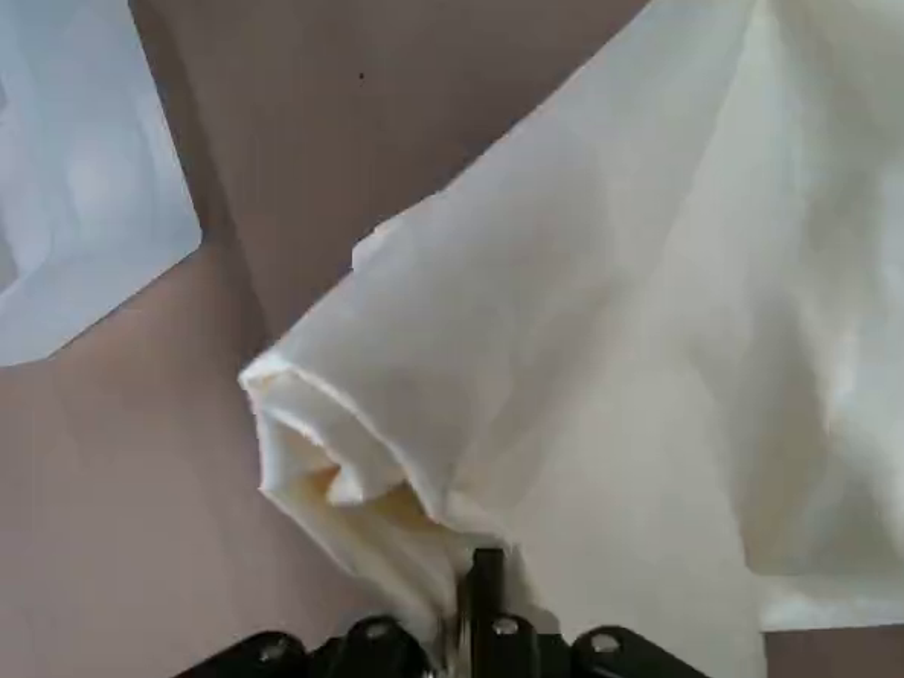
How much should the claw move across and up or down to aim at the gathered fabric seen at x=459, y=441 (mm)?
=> right: 2 millimeters, up: 41 millimeters
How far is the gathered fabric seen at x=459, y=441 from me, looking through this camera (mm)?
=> 129 millimeters
